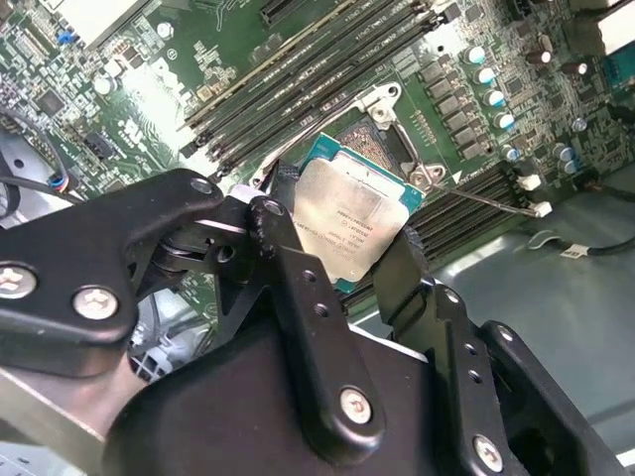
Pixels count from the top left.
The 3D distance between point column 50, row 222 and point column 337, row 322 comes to 5.8 cm.
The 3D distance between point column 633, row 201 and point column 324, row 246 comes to 17.9 cm.
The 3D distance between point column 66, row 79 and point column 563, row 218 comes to 30.0 cm.
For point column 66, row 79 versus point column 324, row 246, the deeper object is point column 66, row 79.
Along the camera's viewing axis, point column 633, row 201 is 21.0 cm out.
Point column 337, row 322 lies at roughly 8.0 cm from the camera.
